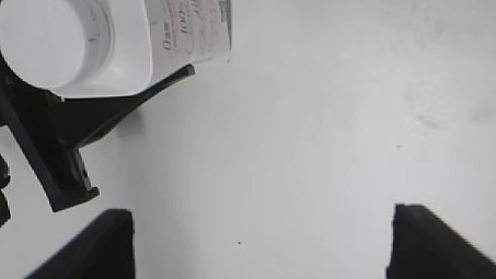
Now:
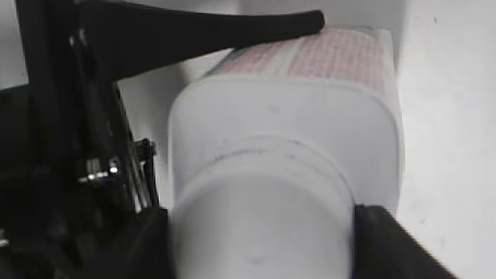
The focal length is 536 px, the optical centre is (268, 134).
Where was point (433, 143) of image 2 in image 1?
[264, 45]
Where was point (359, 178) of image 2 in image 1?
[115, 4]
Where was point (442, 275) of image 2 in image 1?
on the gripper
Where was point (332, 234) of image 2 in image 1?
[75, 14]
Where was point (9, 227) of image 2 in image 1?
out of view
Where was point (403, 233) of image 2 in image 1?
on the gripper
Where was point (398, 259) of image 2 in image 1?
on the gripper
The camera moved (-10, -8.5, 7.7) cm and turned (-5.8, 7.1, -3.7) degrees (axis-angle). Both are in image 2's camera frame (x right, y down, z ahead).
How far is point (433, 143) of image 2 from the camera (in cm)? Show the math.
Match in image 1: (264, 45)
Lens distortion: small
Corrected for the turn = (264, 45) rotated by (5.8, -7.1, 3.7) degrees = (204, -15)
Shift in x = 204 − 433 = -229 px
Pixels from centre = 204 − 268 = -64 px
Depth = (focal length × move right − pixels from centre × move ahead) ÷ shift = (536 × (-10) − (-64) × 7.7) ÷ (-229) = (-5360 − (-492.8)) ÷ (-229) = -4867.2 ÷ (-229) = 21.3 cm
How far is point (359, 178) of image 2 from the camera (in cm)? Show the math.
Match in image 1: (115, 4)
Lens distortion: small
Corrected for the turn = (115, 4) rotated by (5.8, -7.1, 3.7) degrees = (45, -75)
Shift in x = 45 − 359 = -314 px
Pixels from centre = 45 − 268 = -223 px
Depth = (focal length × move right − pixels from centre × move ahead) ÷ shift = (536 × (-10) − (-223) × 7.7) ÷ (-314) = (-5360 − (-1717.1)) ÷ (-314) = -3642.9 ÷ (-314) = 11.6 cm
